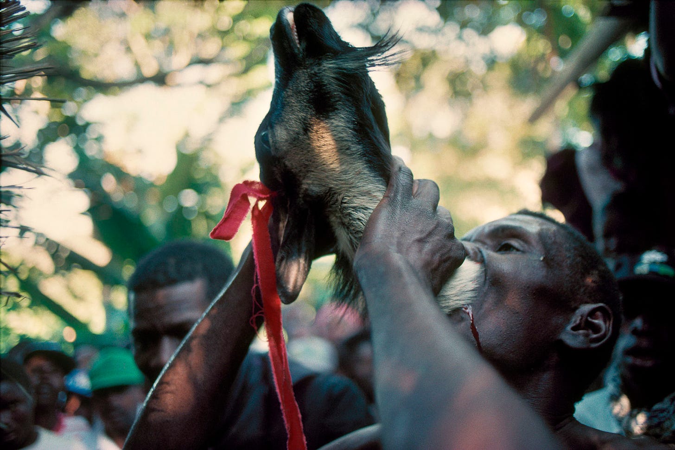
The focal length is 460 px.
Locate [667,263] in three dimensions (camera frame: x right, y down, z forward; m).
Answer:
(1.96, 0.23, 2.76)

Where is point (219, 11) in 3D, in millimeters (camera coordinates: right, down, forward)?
(-1234, -2226, 4844)

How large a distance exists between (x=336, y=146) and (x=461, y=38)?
6376 millimetres

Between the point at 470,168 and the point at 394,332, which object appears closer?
the point at 394,332

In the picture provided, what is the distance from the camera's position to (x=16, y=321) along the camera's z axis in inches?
129

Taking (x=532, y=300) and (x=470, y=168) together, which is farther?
(x=470, y=168)

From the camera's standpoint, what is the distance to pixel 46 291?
24.5 ft

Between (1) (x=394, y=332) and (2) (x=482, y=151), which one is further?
(2) (x=482, y=151)

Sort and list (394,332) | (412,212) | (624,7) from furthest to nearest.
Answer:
(624,7), (412,212), (394,332)

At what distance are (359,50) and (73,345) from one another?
7.42 m

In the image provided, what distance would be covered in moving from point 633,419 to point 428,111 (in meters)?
8.61

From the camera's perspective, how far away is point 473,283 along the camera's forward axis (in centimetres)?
145

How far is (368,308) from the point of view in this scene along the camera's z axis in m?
1.04

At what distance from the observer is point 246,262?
5.58 ft

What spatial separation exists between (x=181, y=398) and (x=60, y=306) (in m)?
7.23

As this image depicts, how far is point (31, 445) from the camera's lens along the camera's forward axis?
3.16m

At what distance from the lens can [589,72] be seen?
4801mm

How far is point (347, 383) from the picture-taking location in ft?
8.57

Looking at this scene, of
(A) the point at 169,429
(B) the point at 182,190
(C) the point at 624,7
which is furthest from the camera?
(B) the point at 182,190

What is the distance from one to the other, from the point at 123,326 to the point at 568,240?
9217 mm

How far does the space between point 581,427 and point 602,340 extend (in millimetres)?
320

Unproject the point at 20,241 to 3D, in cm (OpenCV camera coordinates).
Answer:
(-134, 7, 196)

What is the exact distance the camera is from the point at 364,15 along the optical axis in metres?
5.03
